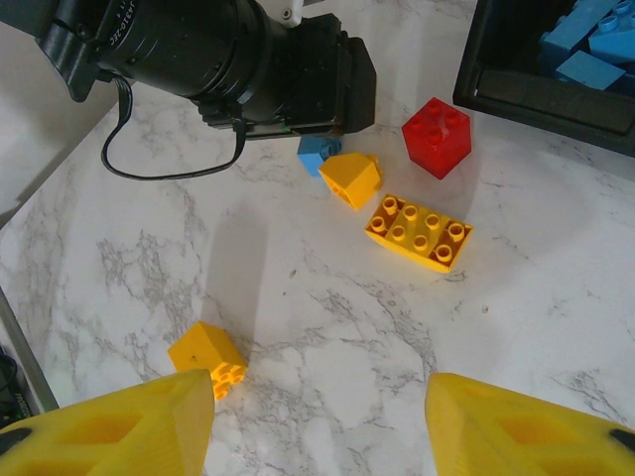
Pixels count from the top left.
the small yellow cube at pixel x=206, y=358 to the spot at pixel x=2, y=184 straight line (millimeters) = 450
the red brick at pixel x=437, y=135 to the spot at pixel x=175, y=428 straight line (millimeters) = 229
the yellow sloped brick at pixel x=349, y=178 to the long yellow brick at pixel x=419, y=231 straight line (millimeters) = 61
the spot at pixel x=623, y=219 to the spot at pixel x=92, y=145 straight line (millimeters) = 523
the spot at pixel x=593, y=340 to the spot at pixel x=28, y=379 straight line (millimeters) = 443
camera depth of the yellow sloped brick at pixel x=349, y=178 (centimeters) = 27.2
